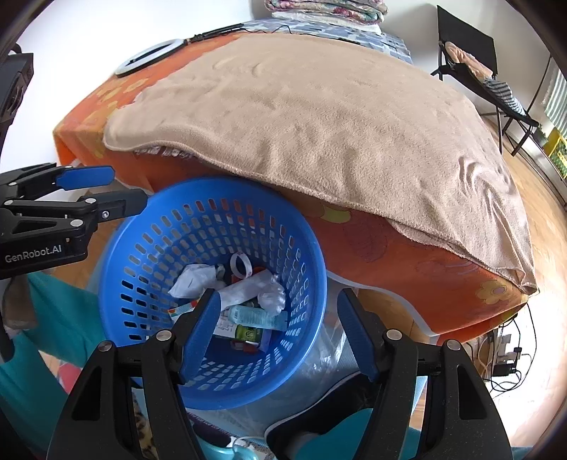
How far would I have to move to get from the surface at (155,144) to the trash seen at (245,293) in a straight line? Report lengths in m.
0.269 m
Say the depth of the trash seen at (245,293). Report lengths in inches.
14.1 in
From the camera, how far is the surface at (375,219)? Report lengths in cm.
17.2 cm
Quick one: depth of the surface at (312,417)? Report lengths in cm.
28.6 cm
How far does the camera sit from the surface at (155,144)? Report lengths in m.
0.191 m
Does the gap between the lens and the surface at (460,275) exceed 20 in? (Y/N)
N
